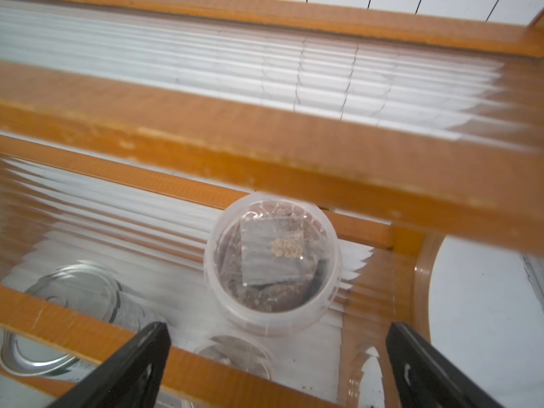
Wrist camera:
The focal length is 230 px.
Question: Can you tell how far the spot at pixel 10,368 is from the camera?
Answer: Roughly 6.2 in from the viewpoint.

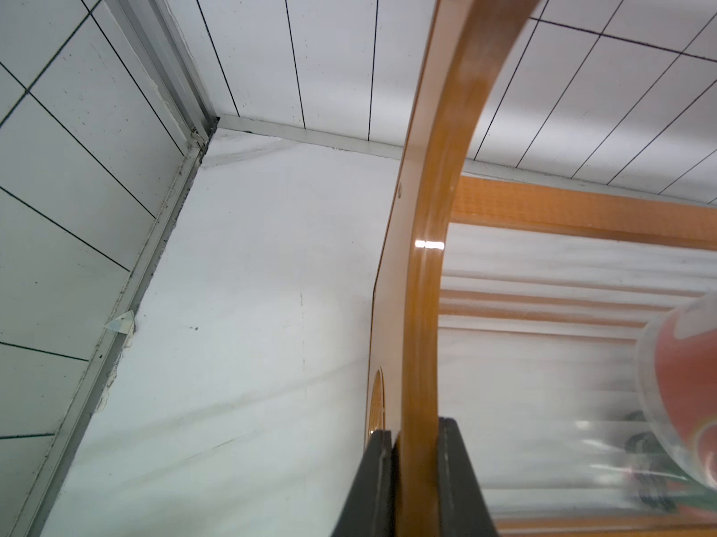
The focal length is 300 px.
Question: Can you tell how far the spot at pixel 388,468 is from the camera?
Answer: Roughly 2.9 in from the viewpoint.

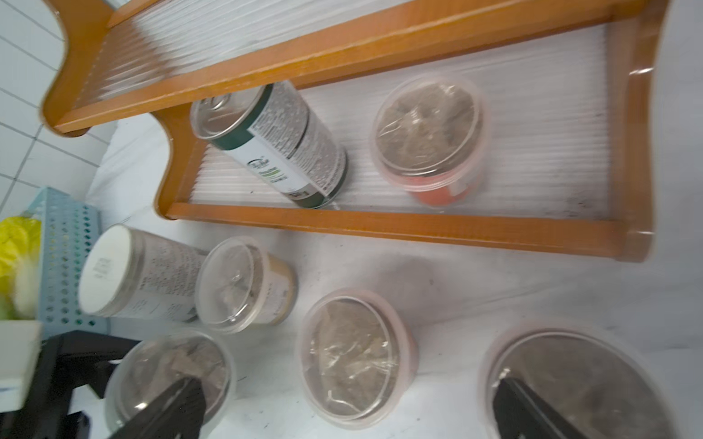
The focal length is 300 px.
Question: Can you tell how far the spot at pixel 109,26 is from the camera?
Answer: Roughly 12.2 in from the viewpoint.

